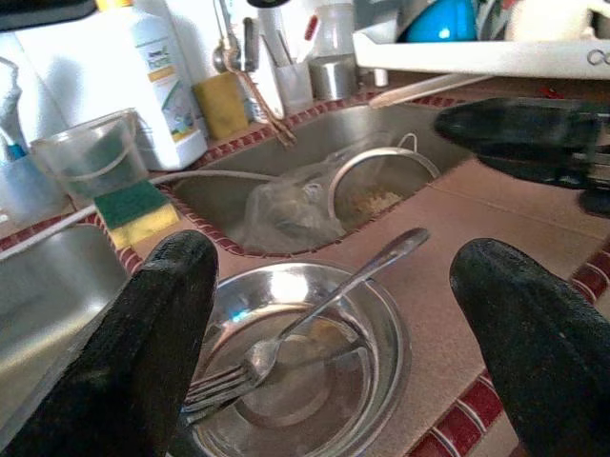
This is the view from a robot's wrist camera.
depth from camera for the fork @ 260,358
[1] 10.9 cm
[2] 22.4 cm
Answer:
2
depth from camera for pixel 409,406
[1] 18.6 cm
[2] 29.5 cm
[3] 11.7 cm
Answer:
1
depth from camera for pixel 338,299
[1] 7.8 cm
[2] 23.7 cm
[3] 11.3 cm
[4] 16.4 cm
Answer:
2
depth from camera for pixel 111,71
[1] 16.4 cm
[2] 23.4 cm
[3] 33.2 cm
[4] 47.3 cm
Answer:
4
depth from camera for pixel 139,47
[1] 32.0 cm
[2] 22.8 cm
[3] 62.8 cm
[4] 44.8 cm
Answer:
4
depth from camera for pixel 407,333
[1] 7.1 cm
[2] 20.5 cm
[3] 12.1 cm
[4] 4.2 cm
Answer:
2
